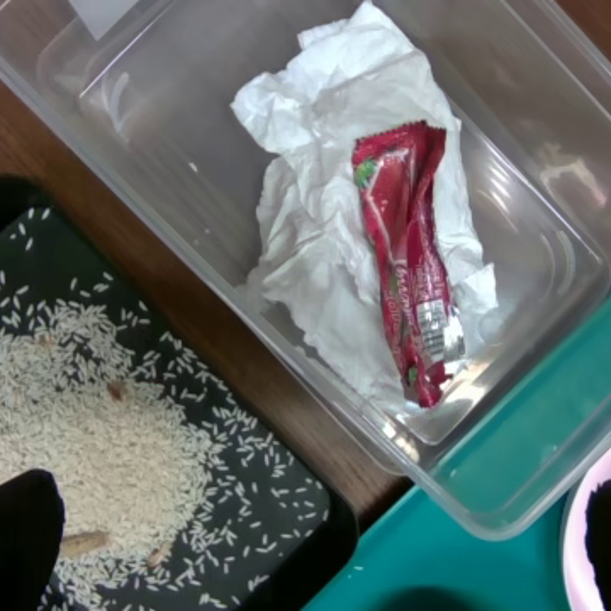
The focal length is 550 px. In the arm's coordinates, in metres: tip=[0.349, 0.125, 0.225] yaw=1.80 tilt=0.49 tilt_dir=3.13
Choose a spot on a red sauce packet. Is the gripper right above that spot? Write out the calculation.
Red sauce packet: at (409, 255)
Spot straight below the gripper: (274, 370)
Gap right in the picture ≈ 0.063 m
Gap up in the picture ≈ 0.062 m
Picture right, in the arm's axes = (cos(yaw), sin(yaw)) = (cos(1.80), sin(1.80)) = (-0.227, 0.974)
Picture up, in the arm's axes = (-sin(yaw), cos(yaw)) = (-0.974, -0.227)
Move = gap right × picture right + gap up × picture up = 0.063 × (-0.227, 0.974) + 0.062 × (-0.974, -0.227) = (-0.075, 0.047) m
Target = tip + move = (0.349, 0.125) + (-0.075, 0.047) = (0.274, 0.172) m
Distance to move = √((-0.075)² + 0.047²) = 0.089 m
Lined up (within 0.02 m)? 0.089 ≥ 0.02, so no
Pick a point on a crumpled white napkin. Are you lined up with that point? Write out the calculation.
Crumpled white napkin: at (311, 202)
Spot straight below the gripper: (274, 370)
Gap right in the picture ≈ 0.015 m
Gap up in the picture ≈ 0.089 m
Picture right, in the arm's axes = (cos(yaw), sin(yaw)) = (cos(1.80), sin(1.80)) = (-0.227, 0.974)
Picture up, in the arm's axes = (-sin(yaw), cos(yaw)) = (-0.974, -0.227)
Move = gap right × picture right + gap up × picture up = 0.015 × (-0.227, 0.974) + 0.089 × (-0.974, -0.227) = (-0.090, -0.006) m
Target = tip + move = (0.349, 0.125) + (-0.090, -0.006) = (0.259, 0.119) m
Distance to move = √((-0.090)² + (-0.006)²) = 0.090 m
Lined up (within 0.02 m)? 0.090 ≥ 0.02, so no
